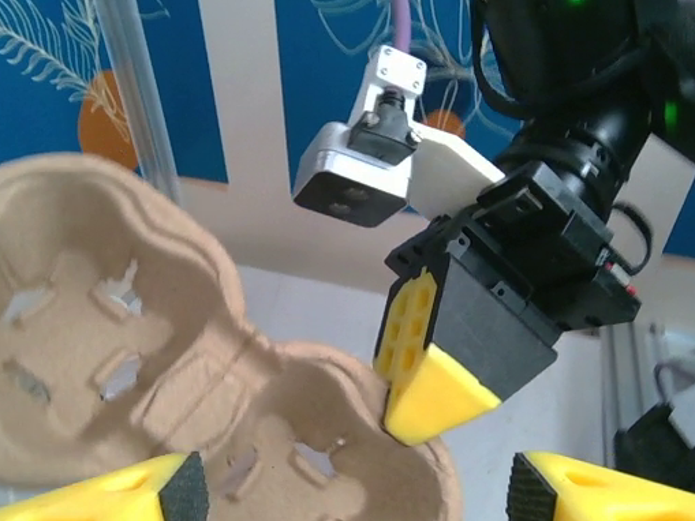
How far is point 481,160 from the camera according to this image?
21.7 centimetres

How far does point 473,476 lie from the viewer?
0.601 metres

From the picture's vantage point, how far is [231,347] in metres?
0.192

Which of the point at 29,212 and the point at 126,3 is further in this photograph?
the point at 126,3

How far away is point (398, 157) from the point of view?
209mm

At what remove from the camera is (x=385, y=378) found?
20.7 cm

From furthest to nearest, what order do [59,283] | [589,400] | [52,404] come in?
[589,400] > [59,283] > [52,404]

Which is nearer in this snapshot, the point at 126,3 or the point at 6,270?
the point at 6,270

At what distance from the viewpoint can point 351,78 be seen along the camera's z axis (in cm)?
72.3

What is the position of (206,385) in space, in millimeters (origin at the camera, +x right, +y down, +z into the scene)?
(-48, 43, 181)

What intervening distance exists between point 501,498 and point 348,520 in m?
0.438

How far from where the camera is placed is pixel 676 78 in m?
0.229

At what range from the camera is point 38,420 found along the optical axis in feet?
0.579

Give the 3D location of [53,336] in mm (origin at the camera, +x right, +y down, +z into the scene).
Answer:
(-108, 28, 196)

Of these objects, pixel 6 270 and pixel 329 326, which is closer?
pixel 6 270

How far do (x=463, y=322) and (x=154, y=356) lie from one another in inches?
4.66

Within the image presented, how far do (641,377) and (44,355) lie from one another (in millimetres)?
736

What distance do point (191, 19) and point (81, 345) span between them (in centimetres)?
66.5

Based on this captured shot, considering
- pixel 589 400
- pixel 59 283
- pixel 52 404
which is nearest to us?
pixel 52 404

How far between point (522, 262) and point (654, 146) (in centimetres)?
55.0

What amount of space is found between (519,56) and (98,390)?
0.214 metres

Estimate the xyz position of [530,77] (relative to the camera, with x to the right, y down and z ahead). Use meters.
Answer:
(0.079, -0.079, 0.234)

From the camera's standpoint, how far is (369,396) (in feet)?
0.652
